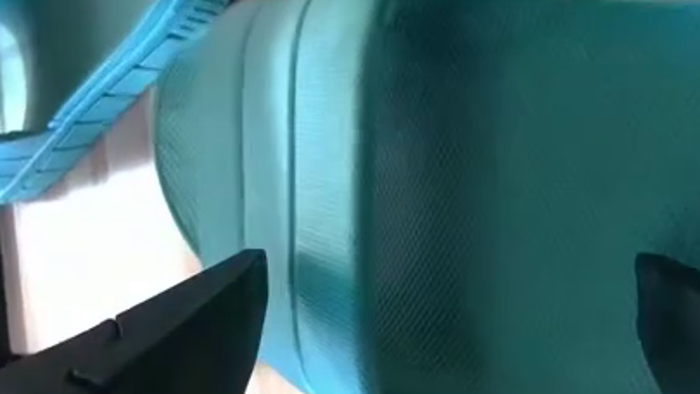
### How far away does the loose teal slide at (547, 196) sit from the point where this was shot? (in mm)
114 mm

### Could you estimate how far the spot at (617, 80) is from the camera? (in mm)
104 mm

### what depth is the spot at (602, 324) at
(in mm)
108 mm

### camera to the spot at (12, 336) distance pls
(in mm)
364 mm

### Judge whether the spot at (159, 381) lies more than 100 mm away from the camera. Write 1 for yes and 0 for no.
0

